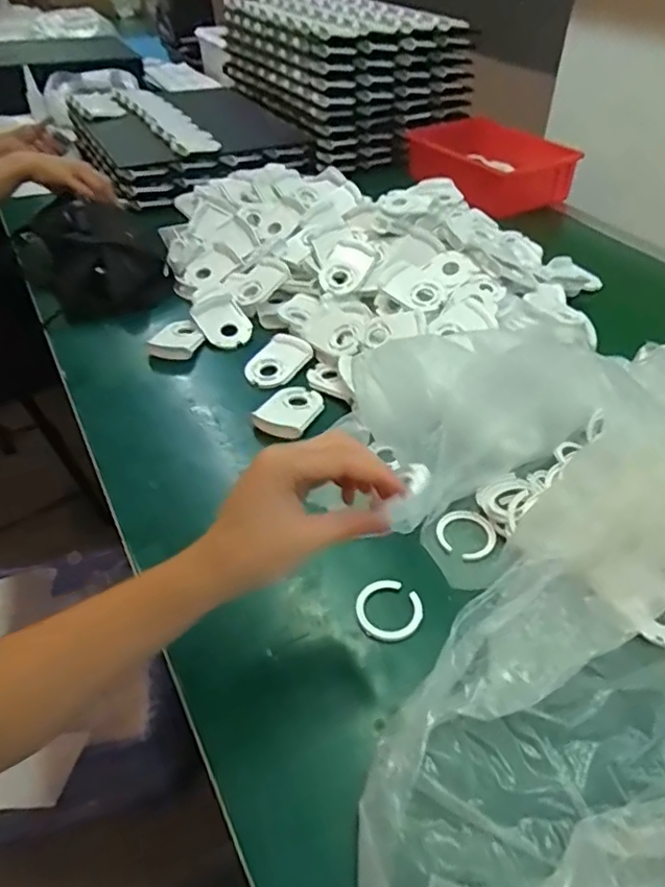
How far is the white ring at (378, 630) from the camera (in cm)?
46.8
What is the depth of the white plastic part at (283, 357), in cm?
71.3
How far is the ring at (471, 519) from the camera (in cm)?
53.0
